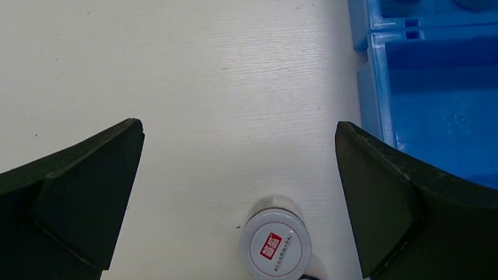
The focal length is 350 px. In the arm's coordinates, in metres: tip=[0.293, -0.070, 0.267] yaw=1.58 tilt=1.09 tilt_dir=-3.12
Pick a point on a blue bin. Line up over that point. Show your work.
Blue bin: pixel (449, 74)
Where the gripper would land: (253, 149)
Gap right in the image ≈ 0.225 m
Gap up in the image ≈ 0.082 m
Image right, in the arm's axes = (cos(yaw), sin(yaw)) = (cos(1.58), sin(1.58)) = (-0.009, 1.000)
Image up, in the arm's axes = (-sin(yaw), cos(yaw)) = (-1.000, -0.009)
Move = gap right × image right + gap up × image up = 0.225 × (-0.009, 1.000) + 0.082 × (-1.000, -0.009) = (-0.084, 0.224) m
New position = tip + move = (0.293, -0.070) + (-0.084, 0.224) = (0.209, 0.154) m
Length of the move = √((-0.084)² + 0.224²) = 0.239 m
Lined up to begin with (within 0.02 m)? 0.239 ≥ 0.02, so no
